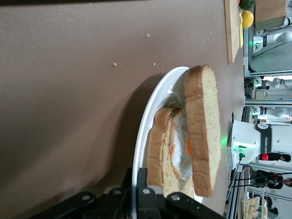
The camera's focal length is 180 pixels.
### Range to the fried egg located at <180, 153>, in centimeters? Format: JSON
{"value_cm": 18.6}

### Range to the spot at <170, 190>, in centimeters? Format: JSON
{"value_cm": 16.7}

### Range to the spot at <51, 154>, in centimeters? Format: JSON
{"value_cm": 10.6}

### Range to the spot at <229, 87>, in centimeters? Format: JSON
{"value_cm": 70.3}

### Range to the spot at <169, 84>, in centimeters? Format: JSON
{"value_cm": 18.8}

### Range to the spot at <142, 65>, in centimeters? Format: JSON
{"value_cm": 18.4}

